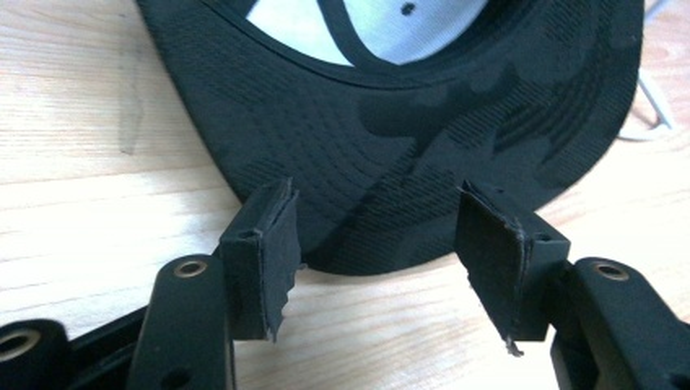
Depth estimate for the dark patterned brim located at (423, 114), please. (Unit: centimeters) Roughly is fine. Say it as you would aloud.
fourteen centimetres

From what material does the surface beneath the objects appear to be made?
The surface appears to be made of light-coloured wood.

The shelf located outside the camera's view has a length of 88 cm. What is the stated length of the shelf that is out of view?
It is 88 cm.

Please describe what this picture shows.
A dark cap with a patterned brim lies upside down on a pale surface, with two black gripper fingers in the foreground and part of a white cable at the right.

Work out how far pixel (305, 280) is from the camera's viewpoint. (Unit: centimeters) Roughly is fine. Say it as you would aloud.
thirteen centimetres

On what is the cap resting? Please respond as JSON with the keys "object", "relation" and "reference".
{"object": "cap", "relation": "on", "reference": "light wooden surface"}

